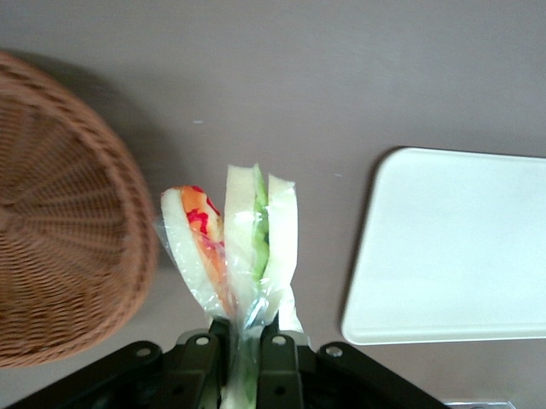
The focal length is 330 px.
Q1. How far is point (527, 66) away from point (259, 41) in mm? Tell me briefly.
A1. Between point (527, 66) and point (259, 41), the distance is 272 mm.

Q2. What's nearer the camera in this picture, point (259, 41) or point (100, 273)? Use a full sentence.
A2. Of point (259, 41) and point (100, 273), the shallower in depth is point (259, 41).

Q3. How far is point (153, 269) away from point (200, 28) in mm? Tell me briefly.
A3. The 3D distance between point (153, 269) and point (200, 28) comes to 213 mm.

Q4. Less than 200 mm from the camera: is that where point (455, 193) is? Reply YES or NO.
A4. NO

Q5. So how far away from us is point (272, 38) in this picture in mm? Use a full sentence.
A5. As far as I can tell, point (272, 38) is 290 mm from the camera.

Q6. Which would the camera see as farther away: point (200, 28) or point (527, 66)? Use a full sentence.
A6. Between point (200, 28) and point (527, 66), the one lying at greater depth is point (527, 66).

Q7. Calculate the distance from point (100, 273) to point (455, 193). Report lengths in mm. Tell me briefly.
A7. The 3D distance between point (100, 273) and point (455, 193) comes to 397 mm.

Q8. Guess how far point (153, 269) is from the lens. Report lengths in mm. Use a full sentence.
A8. Seen from the camera, point (153, 269) lies at a depth of 296 mm.

